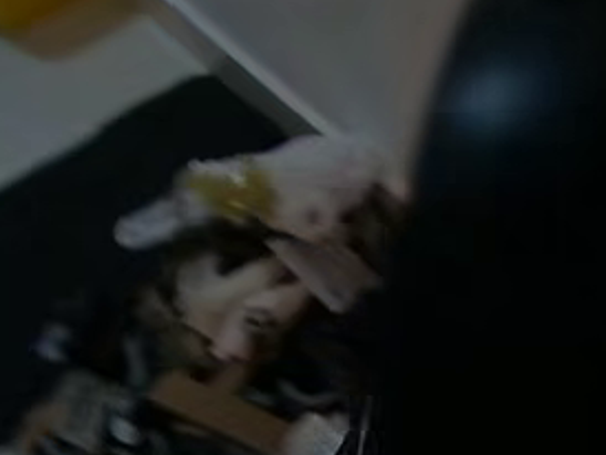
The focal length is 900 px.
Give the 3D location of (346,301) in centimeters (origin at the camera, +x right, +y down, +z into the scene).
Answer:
(4.2, 7.1, 87.4)

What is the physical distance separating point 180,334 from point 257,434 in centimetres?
14.5

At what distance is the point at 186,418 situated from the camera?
2.856 ft

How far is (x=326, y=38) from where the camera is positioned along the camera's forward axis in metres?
0.896

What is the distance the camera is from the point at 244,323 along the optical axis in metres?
0.878

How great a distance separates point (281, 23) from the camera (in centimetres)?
97.7

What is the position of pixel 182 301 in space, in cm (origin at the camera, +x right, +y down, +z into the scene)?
(-12.0, 7.5, 95.6)

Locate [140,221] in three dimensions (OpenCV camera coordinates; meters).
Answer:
(-0.169, -0.007, 0.999)

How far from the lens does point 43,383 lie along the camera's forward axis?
0.991 m

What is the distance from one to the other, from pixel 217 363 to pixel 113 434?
11.6 centimetres

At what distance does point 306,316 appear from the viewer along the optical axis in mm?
892

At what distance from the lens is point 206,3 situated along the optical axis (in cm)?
115.3

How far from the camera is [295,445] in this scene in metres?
0.847

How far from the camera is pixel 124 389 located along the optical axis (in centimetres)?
92.9
